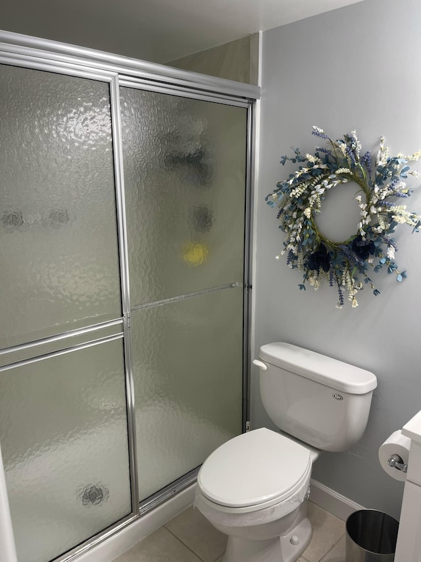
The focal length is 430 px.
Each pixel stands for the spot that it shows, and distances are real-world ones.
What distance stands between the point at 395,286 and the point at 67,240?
121 centimetres

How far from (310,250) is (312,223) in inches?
4.5

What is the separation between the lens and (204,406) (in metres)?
2.12

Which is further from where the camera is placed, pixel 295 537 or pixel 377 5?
pixel 295 537

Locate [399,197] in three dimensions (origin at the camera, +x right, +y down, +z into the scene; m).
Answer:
(0.69, -0.30, 1.57)

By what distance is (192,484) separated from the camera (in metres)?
2.11

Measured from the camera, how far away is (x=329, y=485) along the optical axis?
6.70 feet

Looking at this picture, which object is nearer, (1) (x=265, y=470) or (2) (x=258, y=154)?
(1) (x=265, y=470)

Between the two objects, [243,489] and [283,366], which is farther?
[283,366]

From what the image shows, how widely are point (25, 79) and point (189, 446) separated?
1.67 metres

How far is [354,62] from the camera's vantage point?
1636 mm

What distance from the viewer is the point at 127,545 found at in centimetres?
188

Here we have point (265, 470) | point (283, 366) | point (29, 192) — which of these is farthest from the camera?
point (283, 366)

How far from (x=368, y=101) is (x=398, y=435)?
1.19 metres

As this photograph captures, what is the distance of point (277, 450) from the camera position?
1717mm

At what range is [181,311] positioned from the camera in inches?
74.9

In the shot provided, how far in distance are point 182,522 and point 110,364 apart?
91 centimetres

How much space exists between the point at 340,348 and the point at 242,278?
0.57 m

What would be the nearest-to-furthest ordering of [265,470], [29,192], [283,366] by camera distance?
[29,192] < [265,470] < [283,366]

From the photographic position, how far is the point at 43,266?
55.8 inches

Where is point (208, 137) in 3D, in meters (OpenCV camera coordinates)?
(-0.01, -0.62, 1.86)

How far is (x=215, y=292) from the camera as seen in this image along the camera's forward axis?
2.03 m

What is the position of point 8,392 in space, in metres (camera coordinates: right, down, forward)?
(-0.66, 0.36, 1.41)
